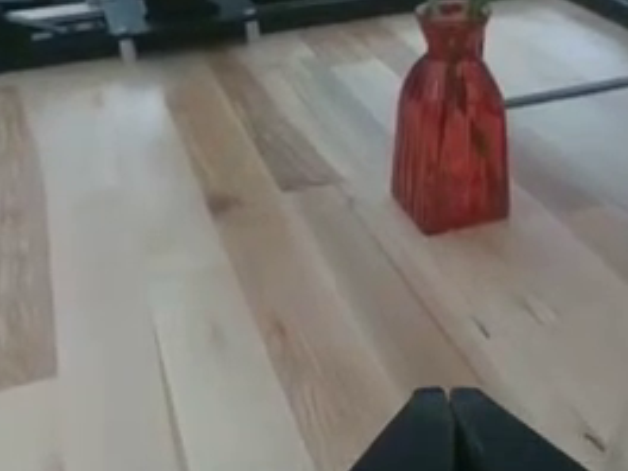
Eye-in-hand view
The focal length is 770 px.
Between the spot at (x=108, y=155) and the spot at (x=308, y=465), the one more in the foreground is the spot at (x=308, y=465).
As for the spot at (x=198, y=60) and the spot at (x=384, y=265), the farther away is the spot at (x=198, y=60).
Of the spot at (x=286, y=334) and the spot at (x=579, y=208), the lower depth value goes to the spot at (x=286, y=334).
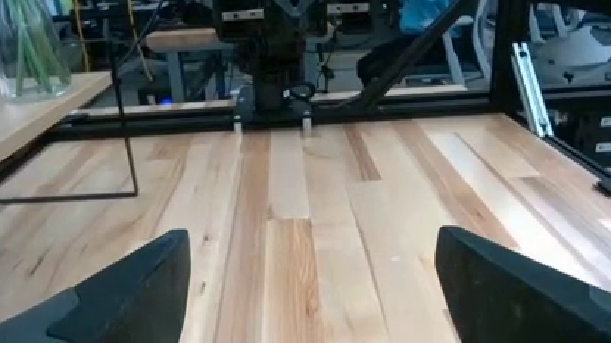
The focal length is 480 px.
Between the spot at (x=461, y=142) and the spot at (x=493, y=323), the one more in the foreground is the spot at (x=493, y=323).
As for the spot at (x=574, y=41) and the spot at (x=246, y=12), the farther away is the spot at (x=574, y=41).
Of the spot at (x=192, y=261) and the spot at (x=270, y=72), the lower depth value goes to the spot at (x=192, y=261).
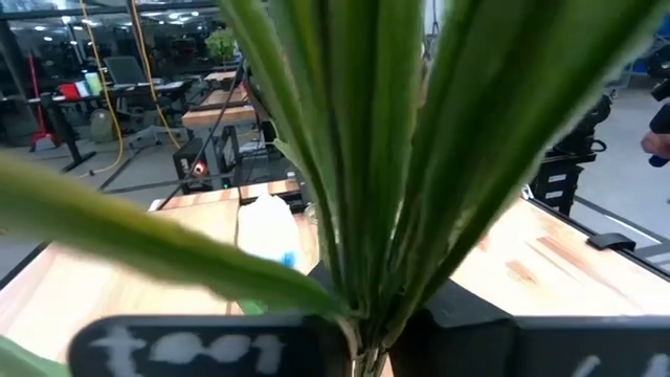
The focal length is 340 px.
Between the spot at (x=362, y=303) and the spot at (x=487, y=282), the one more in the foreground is the spot at (x=362, y=303).
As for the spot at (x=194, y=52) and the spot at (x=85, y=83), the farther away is the spot at (x=194, y=52).
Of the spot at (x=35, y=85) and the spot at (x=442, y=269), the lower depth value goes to the spot at (x=442, y=269).
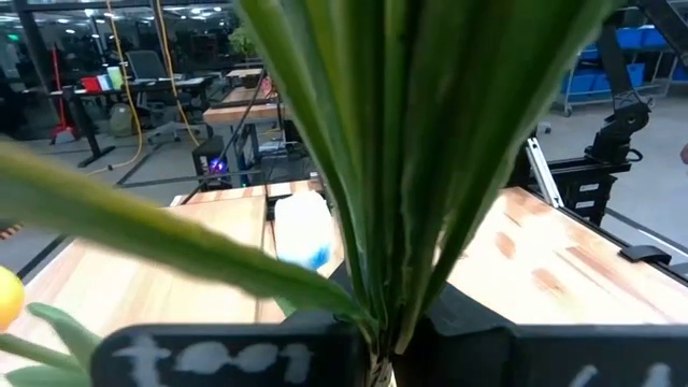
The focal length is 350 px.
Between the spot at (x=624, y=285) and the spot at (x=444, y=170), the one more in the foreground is the spot at (x=444, y=170).
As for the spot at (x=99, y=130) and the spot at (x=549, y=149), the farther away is the spot at (x=99, y=130).
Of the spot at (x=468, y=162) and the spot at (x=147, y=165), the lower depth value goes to the spot at (x=468, y=162).
